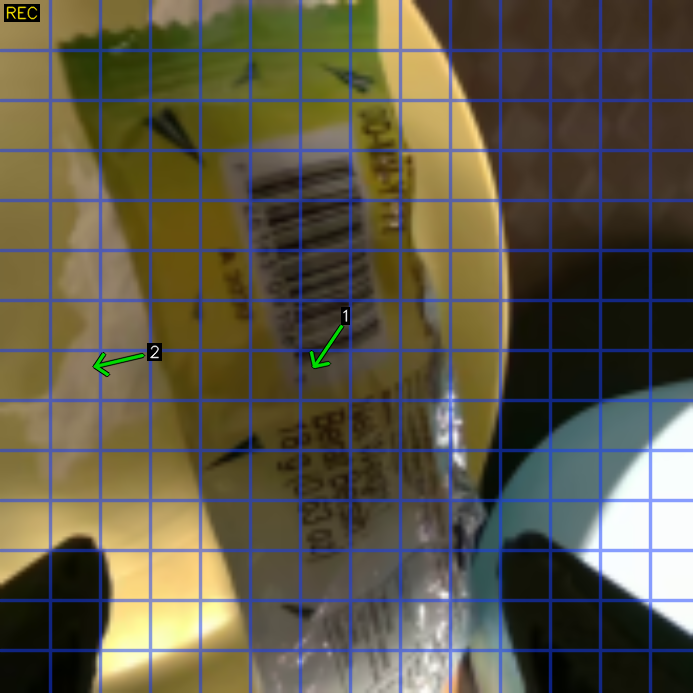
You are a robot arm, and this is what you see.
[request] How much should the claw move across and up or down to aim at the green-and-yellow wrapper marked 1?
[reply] 0.3 cm to the right and 3.3 cm up.
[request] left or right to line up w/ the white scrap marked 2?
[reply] left
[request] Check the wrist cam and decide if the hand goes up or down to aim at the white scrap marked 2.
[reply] Move up in the image.
